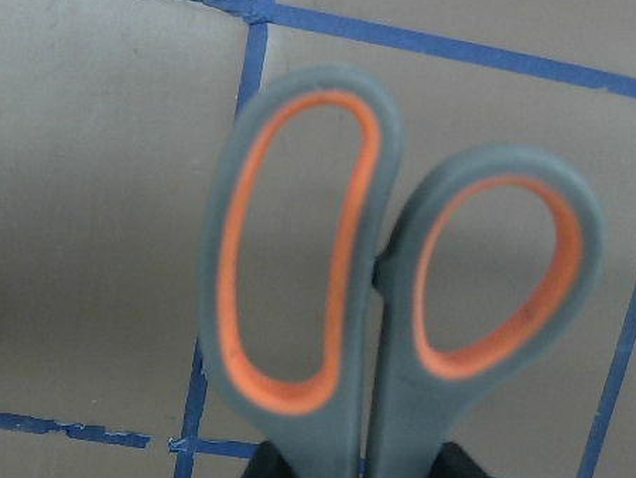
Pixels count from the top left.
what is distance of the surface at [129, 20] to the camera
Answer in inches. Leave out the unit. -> 12.7
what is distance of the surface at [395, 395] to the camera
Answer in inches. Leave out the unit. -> 5.4
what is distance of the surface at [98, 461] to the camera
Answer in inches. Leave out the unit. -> 14.5
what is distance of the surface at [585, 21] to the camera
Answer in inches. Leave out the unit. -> 13.5
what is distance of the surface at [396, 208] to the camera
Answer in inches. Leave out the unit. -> 13.9
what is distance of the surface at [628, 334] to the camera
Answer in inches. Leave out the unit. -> 15.1
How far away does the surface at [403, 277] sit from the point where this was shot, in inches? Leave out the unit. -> 5.2
